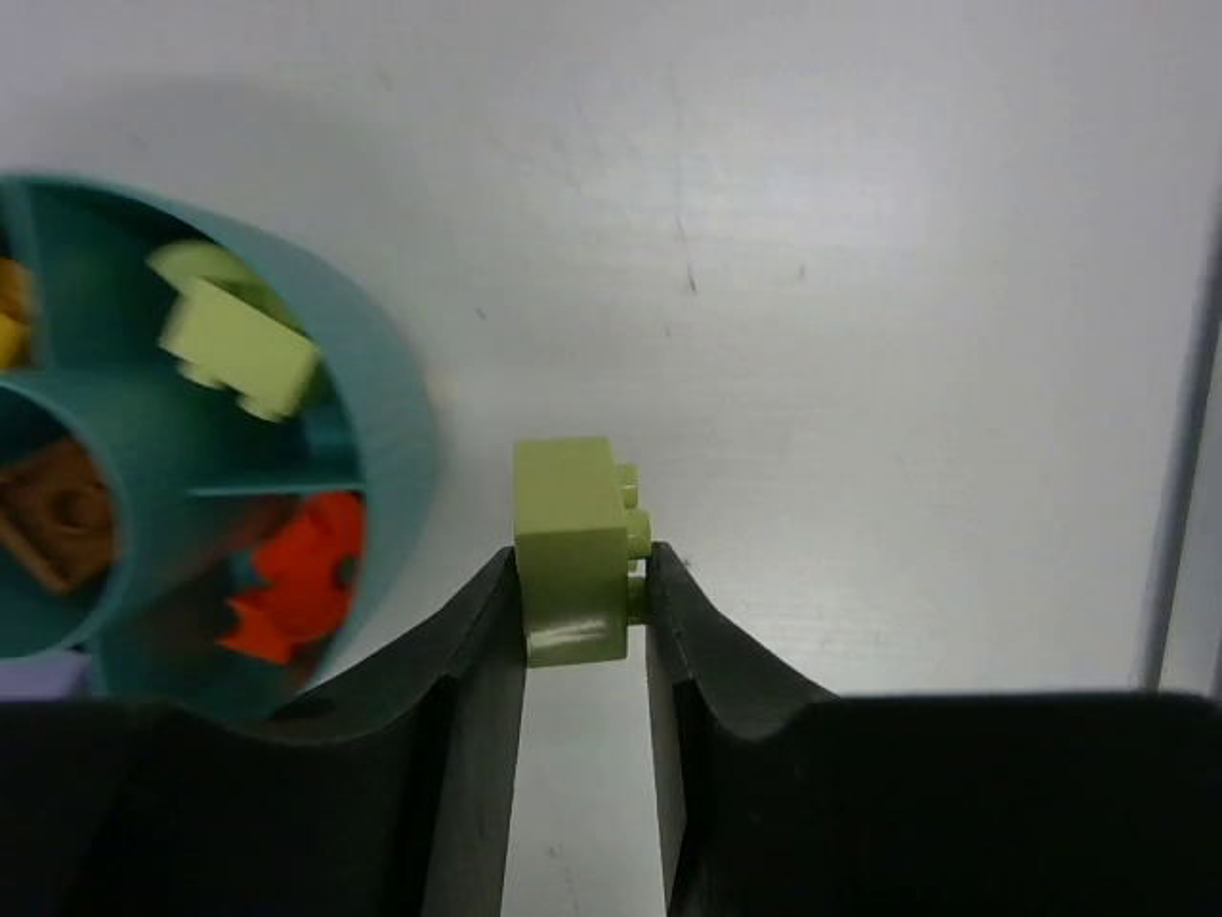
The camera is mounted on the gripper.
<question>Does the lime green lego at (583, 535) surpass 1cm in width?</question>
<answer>yes</answer>
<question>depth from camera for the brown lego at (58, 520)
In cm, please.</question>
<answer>The depth is 18cm.</answer>
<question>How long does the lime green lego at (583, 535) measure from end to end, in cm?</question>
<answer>That's around 5cm.</answer>
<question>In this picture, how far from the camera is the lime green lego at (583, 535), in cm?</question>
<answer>I'd say 14cm.</answer>
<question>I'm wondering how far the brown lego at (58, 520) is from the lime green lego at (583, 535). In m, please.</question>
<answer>approx 0.14m</answer>
